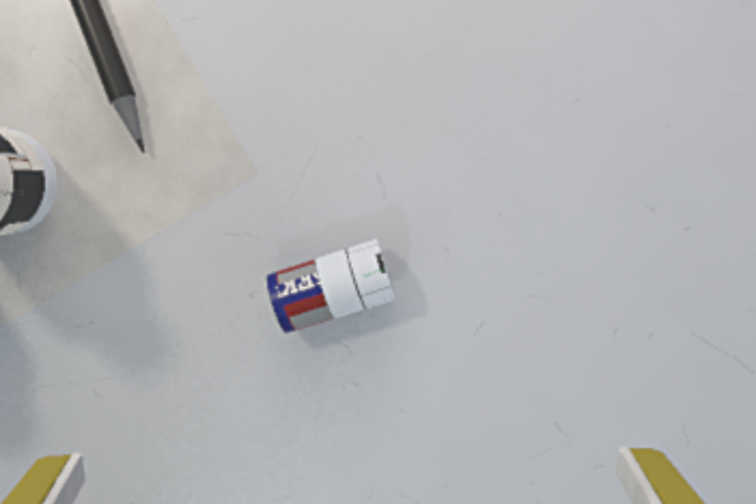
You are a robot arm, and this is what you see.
(1) in the cam frame, jaws up or down toward the marker at <102, 48>
Solution: up
(2) Distance from the end of the fingers to the battery at <330, 287>, please. Give it in centimetres.
Solution: 25.5 cm
(3) Camera distance of the marker at <102, 48> (centimetres)?
Solution: 38.4 cm
(4) Along the approach axis only, how far from the fingertips to point <210, 449> (centimetres)?
Solution: 25.5 cm
(5) How far should you strafe to line up with the marker at <102, 48> (centimetres)?
Solution: 12.8 cm left
